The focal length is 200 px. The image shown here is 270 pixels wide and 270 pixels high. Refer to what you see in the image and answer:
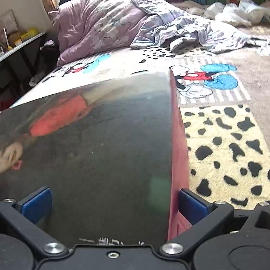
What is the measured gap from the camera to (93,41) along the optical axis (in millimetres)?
960

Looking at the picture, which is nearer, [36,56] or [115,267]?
[115,267]

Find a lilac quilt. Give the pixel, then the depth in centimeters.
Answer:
(102,21), 93.7 centimeters

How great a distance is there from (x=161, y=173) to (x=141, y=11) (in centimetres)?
105.2

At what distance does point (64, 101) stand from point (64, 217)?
0.416 ft

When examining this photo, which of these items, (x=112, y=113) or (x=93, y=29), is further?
(x=93, y=29)

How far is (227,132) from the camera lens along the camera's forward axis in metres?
0.349

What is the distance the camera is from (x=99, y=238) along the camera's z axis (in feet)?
0.357

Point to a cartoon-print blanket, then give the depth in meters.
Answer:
(247,99), 0.410 meters

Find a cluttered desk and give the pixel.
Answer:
[5,53]

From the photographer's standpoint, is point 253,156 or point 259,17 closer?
point 253,156

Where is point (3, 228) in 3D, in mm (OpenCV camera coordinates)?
(-58, 42, 68)

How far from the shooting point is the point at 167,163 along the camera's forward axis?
125 mm

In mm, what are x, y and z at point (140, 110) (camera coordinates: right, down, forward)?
(4, -19, 156)

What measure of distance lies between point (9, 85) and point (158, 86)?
2.080 meters

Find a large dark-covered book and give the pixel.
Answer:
[91, 142]

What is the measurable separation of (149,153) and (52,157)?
0.085 m

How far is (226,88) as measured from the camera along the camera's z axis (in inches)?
18.07

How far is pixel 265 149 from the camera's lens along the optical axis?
297 mm

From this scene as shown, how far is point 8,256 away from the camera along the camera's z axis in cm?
4.2

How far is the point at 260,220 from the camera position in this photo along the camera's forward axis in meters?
0.073
